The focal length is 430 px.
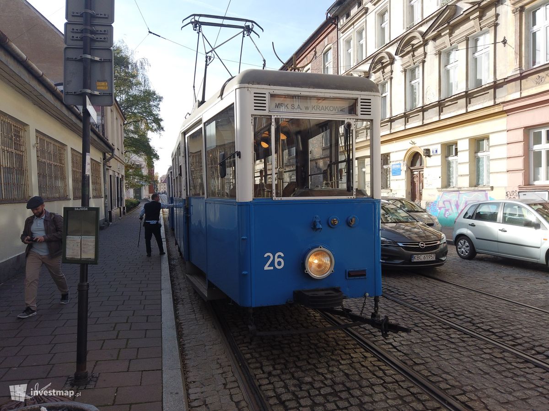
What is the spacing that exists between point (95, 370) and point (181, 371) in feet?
2.67

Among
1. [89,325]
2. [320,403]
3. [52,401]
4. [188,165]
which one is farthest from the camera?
[188,165]

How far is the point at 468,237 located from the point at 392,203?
203 cm

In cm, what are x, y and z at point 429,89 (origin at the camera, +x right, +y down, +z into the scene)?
(709, -531, 1955)

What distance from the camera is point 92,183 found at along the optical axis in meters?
20.3

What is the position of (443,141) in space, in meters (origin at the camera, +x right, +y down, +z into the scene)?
(7.37, -2.79, 18.73)

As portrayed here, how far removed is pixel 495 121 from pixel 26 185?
15.5 meters

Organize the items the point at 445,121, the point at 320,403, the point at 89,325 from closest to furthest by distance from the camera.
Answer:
the point at 320,403
the point at 89,325
the point at 445,121

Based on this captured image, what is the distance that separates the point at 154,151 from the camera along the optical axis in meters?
42.5

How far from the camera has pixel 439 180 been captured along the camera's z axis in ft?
62.5

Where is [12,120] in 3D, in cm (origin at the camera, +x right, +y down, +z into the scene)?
(-565, -183, 924)

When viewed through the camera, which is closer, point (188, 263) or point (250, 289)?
point (250, 289)

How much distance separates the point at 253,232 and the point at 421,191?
17585 millimetres

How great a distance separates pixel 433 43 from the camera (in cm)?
1922

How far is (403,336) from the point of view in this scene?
5.08 meters

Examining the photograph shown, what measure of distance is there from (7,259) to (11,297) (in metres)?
1.74

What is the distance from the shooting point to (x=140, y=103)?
40000 mm

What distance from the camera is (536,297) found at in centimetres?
682

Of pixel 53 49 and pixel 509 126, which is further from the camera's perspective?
pixel 53 49

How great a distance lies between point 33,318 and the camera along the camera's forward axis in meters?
5.72

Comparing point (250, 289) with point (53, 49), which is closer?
point (250, 289)

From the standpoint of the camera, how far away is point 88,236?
12.9 ft

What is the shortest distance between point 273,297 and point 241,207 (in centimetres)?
98
